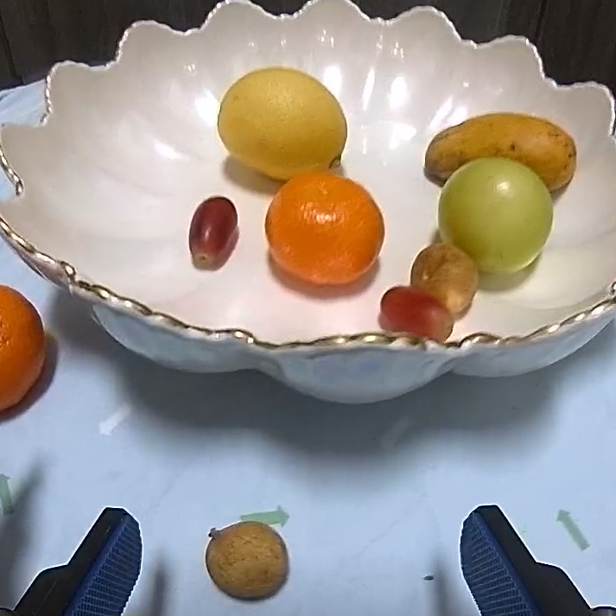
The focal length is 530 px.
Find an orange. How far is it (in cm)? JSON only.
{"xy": [323, 226], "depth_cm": 18.8}
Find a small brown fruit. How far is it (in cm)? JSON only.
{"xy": [246, 558], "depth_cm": 13.5}
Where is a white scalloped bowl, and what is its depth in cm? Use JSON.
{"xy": [111, 175], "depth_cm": 23.4}
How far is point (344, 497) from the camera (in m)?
0.165
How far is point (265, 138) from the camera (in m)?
0.220
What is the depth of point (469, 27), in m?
0.459
